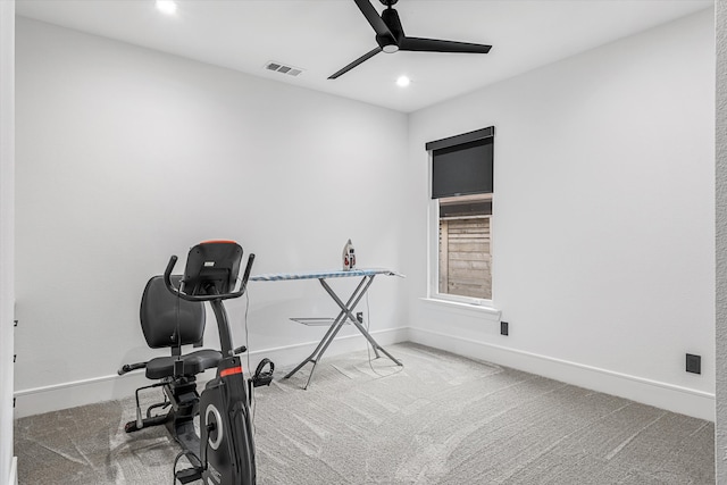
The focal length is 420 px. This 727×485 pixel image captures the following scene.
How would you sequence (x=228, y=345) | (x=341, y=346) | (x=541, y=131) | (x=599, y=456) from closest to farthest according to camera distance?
1. (x=228, y=345)
2. (x=599, y=456)
3. (x=541, y=131)
4. (x=341, y=346)

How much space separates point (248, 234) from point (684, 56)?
3405 millimetres

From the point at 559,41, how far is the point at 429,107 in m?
1.60

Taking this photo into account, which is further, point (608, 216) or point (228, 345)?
point (608, 216)

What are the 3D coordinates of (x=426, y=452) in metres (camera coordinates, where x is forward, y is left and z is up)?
(2.27, -0.34, -1.13)

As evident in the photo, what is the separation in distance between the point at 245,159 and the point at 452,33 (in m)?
1.92

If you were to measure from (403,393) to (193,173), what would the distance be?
7.74 ft

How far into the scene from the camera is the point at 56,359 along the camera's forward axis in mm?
2826

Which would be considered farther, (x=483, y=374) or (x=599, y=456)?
(x=483, y=374)

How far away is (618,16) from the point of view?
2.73 meters

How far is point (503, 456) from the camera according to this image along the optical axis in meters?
2.23

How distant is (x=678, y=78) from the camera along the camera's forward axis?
277 cm

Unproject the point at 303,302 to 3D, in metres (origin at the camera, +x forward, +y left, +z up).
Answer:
(3.97, 0.56, -0.56)

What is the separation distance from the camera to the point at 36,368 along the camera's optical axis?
109 inches

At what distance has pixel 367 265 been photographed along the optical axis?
14.5 feet

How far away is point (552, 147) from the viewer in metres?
3.46

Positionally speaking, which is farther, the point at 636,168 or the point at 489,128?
the point at 489,128

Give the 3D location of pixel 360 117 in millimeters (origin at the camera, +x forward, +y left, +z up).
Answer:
(4379, 29, 1294)

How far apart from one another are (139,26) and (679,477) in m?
4.07

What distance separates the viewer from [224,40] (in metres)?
3.06

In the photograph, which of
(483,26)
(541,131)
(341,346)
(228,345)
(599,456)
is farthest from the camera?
(341,346)

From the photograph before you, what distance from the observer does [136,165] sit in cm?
312

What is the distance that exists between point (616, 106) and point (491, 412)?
2.35 meters
